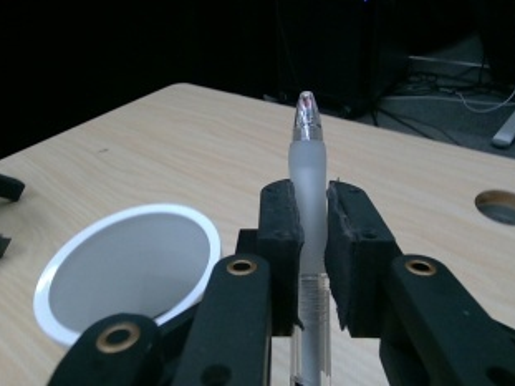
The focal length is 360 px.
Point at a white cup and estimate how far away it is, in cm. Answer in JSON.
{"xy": [133, 265], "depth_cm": 21.5}
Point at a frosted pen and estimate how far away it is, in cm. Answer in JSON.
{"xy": [310, 302], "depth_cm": 9.4}
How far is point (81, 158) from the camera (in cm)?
45.9
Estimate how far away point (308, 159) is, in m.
0.097
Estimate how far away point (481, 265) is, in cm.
26.6
